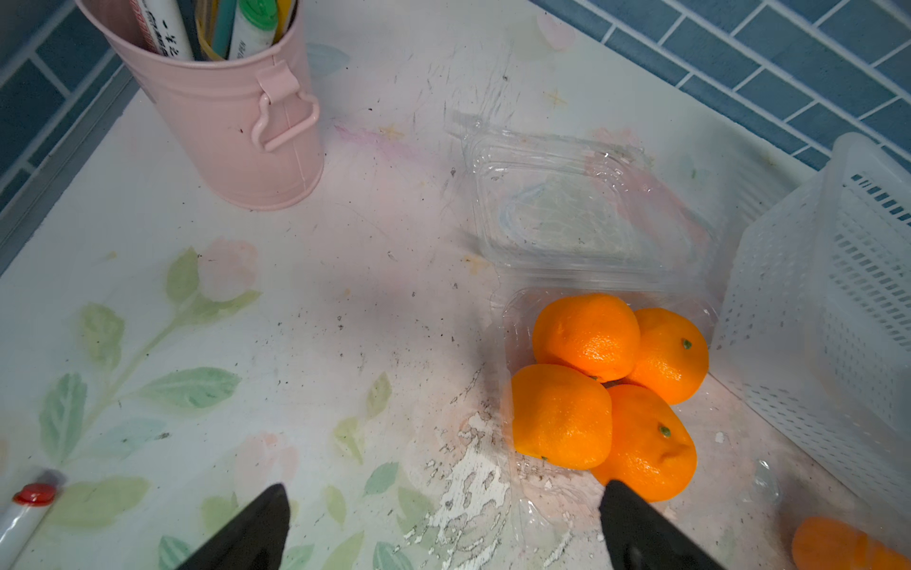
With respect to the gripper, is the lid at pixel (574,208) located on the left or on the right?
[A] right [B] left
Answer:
A
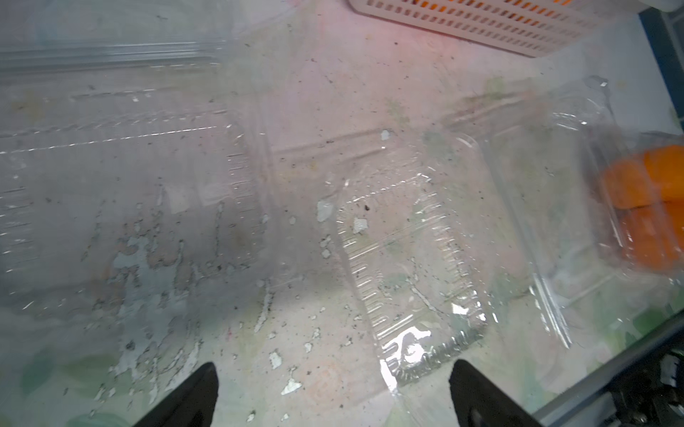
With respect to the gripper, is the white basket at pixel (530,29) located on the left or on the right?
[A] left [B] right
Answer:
B
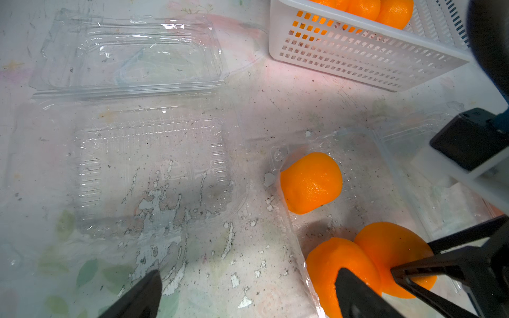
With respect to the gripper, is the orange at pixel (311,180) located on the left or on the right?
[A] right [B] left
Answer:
A
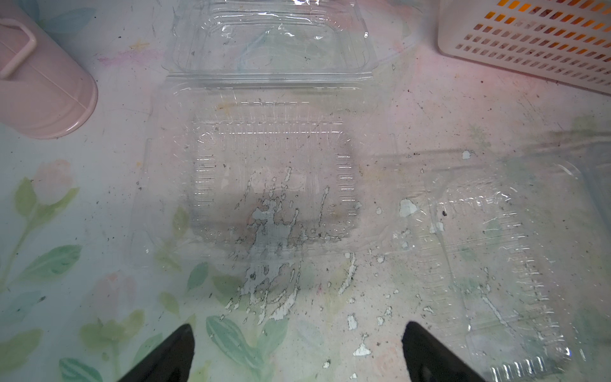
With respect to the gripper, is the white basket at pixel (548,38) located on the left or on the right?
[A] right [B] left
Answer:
A
